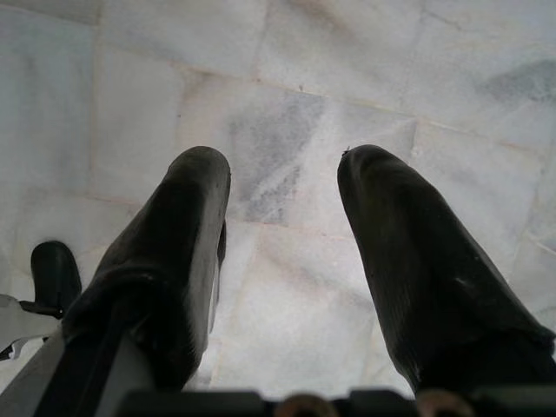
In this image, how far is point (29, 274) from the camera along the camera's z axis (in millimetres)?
613

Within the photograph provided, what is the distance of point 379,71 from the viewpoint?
0.651 m

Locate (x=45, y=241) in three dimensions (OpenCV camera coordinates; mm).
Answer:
(-407, 73, 614)

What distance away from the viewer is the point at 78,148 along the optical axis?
61.1 cm

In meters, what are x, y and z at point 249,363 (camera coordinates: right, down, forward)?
(-0.051, 0.313, 0.665)

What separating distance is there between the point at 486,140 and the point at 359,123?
0.262m

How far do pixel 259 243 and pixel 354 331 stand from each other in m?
0.254

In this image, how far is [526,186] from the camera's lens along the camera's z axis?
0.695m

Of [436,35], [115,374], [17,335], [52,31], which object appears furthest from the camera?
[436,35]

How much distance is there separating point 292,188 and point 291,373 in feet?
1.184

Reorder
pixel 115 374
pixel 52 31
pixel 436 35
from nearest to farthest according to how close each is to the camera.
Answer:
pixel 115 374
pixel 52 31
pixel 436 35

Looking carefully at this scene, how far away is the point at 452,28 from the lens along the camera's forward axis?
2.175 feet

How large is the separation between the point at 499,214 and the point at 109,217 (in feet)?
2.459

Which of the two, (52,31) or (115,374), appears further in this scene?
(52,31)

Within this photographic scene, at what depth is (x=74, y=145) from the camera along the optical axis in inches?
24.02

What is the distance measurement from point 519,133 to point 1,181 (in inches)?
38.01

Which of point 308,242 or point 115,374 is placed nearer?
point 115,374

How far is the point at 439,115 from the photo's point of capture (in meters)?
0.668

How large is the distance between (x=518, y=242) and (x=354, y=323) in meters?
0.374

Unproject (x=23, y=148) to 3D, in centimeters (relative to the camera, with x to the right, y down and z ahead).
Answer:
(-43.6, -8.9, 60.2)

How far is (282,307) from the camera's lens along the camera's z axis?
2.171 ft

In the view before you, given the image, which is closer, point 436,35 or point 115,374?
point 115,374

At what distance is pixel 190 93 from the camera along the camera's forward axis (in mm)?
622
